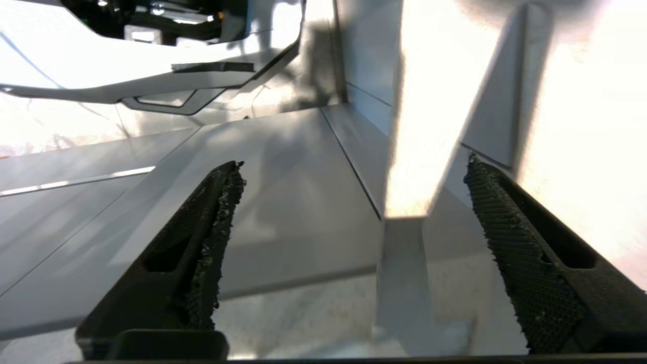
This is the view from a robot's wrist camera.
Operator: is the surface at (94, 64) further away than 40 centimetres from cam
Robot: Yes.
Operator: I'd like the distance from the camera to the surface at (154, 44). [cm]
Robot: Close to 66.1 centimetres.
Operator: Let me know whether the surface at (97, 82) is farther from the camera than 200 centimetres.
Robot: No.
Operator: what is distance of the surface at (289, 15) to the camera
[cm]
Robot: That's 64.1 centimetres.
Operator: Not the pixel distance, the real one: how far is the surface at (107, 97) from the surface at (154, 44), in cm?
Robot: approx 16.7 centimetres
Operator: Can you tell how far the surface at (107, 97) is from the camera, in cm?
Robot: Its depth is about 70.8 centimetres.
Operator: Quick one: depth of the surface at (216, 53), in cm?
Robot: It's roughly 66.6 centimetres from the lens.
